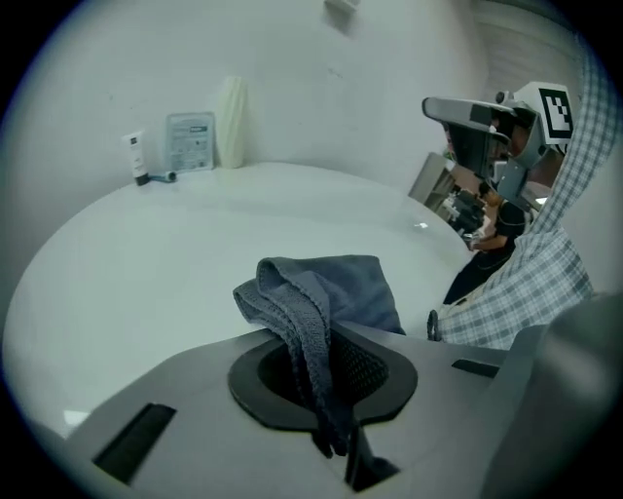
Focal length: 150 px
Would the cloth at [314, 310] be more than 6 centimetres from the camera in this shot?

Yes

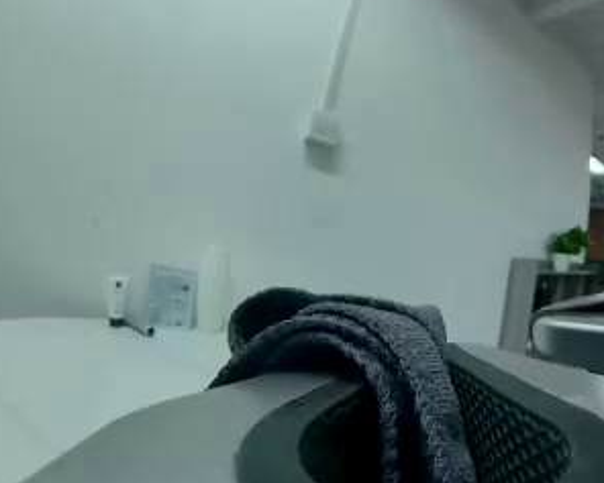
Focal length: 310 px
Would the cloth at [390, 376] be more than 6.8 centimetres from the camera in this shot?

Yes

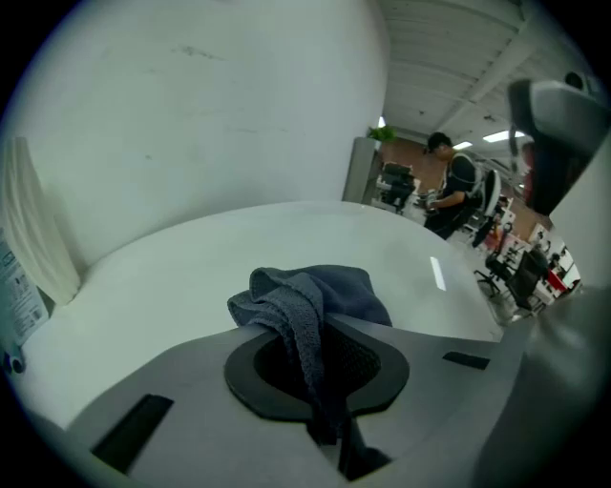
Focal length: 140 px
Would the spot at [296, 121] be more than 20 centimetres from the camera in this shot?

Yes

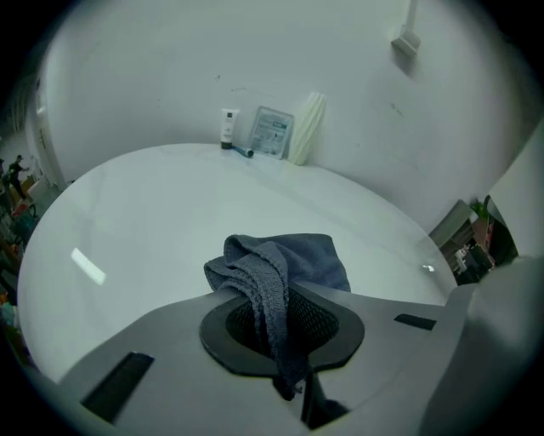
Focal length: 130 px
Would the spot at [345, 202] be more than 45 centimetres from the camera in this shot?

No

